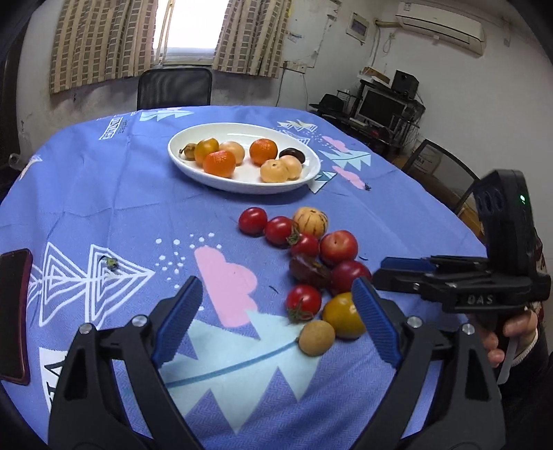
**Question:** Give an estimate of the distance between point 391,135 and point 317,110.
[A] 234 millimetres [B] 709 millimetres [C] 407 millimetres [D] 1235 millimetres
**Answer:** [B] 709 millimetres

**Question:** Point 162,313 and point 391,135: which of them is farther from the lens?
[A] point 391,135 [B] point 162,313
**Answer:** [A] point 391,135

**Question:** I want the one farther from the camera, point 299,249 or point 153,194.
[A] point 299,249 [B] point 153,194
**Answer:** [B] point 153,194

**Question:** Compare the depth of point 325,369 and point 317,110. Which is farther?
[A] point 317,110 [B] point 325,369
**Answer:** [A] point 317,110

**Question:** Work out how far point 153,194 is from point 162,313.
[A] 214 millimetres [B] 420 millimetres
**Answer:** [A] 214 millimetres

